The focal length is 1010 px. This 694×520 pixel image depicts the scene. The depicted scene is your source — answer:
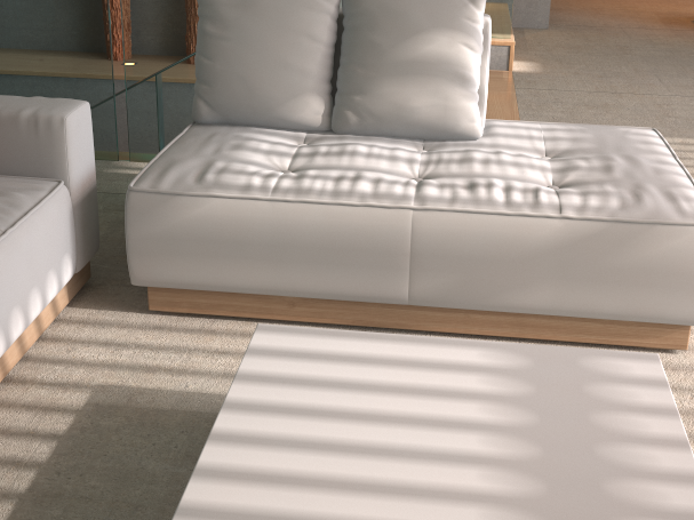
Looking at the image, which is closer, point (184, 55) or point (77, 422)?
point (77, 422)

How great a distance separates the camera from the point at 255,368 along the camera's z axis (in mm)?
2151

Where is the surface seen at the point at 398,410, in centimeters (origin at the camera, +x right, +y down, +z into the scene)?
(10, 30, 201)

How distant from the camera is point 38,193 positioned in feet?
8.74

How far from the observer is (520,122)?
3.46 m

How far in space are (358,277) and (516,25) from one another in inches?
192

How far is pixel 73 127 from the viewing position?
110 inches

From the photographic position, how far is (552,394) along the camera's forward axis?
2.08 meters

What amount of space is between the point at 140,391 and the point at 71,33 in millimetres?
2009

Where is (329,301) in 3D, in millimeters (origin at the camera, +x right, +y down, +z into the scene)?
(-48, 113, 2825)

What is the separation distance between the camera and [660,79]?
5.76m

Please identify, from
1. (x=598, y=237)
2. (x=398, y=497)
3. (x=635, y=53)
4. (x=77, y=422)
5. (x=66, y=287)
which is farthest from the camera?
(x=635, y=53)

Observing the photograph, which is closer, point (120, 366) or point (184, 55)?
point (120, 366)

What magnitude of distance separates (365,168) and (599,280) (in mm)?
736

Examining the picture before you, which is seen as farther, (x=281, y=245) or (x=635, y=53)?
(x=635, y=53)

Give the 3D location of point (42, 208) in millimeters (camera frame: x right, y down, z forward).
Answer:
(-795, -135, 2629)

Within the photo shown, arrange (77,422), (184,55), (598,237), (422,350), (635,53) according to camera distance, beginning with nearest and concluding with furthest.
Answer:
(422,350)
(77,422)
(598,237)
(184,55)
(635,53)

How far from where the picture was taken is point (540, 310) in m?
2.73

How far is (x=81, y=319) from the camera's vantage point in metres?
2.88

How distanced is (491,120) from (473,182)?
0.76m

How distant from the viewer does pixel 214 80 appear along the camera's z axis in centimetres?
324

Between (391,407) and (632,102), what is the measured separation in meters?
3.71

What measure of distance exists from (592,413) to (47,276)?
4.76ft
